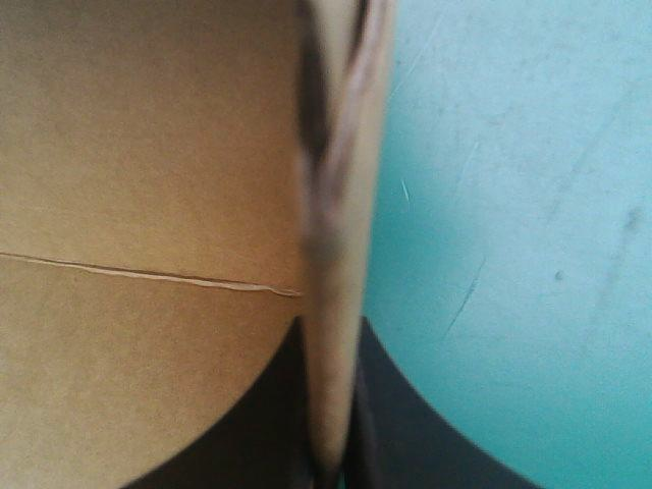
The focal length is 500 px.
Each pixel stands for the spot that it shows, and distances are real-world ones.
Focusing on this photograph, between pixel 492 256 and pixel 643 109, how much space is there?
3.32 inches

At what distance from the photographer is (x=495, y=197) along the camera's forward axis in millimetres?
220

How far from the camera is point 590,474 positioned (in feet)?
0.760

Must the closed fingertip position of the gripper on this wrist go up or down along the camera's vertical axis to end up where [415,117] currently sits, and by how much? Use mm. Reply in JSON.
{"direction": "up", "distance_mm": 77}

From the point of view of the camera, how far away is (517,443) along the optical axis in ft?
0.769

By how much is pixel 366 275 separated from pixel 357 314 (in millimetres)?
18

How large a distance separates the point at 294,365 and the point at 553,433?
0.621 feet

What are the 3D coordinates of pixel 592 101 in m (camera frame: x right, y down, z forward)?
(0.110, -0.049, 0.209)

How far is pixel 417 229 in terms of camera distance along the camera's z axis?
226 mm

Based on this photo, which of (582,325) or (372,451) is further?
(582,325)

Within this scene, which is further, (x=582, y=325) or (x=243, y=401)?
(x=582, y=325)

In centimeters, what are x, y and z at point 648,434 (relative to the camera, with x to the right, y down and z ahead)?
(14.4, 9.5, 22.6)

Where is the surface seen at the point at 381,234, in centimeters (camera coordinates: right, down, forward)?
(2.6, 0.6, 22.9)

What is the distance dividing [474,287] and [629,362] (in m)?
0.073

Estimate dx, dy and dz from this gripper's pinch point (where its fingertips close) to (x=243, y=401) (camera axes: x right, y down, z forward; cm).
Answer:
(-1.4, -0.3, -4.2)

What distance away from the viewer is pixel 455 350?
0.232m

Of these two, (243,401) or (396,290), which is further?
(396,290)

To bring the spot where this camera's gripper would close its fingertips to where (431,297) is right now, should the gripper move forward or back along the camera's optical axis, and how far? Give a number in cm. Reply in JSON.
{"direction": "forward", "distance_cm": 10.8}

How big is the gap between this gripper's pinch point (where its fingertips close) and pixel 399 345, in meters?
0.121

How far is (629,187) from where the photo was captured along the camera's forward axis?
21.2cm

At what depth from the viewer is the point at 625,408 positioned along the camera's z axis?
0.225 m

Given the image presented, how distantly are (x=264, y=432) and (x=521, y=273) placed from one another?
7.01 inches

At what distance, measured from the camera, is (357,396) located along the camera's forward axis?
0.086m

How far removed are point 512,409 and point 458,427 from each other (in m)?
0.026

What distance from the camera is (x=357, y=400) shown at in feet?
0.278
